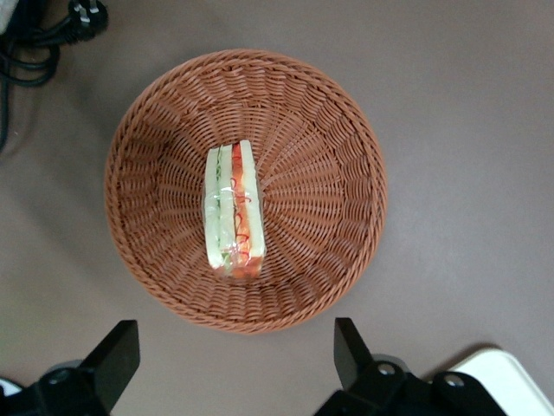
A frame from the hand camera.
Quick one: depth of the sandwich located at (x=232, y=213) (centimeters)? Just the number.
32.0
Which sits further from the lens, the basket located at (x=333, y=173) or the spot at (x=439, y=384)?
basket located at (x=333, y=173)
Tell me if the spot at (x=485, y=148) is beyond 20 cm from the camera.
yes
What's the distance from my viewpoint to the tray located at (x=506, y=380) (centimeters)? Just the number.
41.2
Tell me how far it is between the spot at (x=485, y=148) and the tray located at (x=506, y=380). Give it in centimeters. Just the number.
28.6
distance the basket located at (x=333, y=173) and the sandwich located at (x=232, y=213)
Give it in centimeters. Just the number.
13.1
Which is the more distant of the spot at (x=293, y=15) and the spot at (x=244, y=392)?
spot at (x=244, y=392)
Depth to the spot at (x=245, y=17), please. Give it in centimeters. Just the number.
37.0
